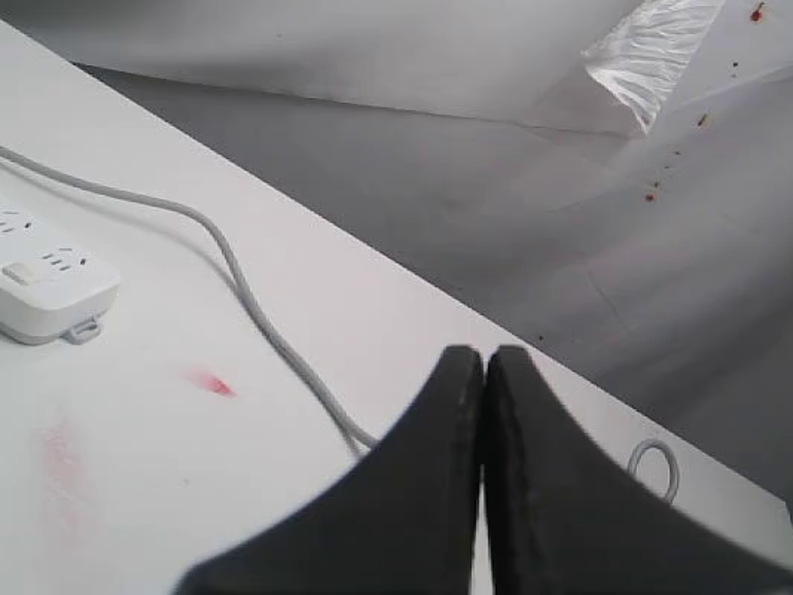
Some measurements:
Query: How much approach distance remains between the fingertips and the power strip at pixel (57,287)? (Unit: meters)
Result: 0.283
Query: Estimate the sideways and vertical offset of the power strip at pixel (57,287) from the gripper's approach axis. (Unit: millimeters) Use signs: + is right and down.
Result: -235, 103
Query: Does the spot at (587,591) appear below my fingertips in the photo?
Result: yes
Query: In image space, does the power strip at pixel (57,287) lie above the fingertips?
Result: yes
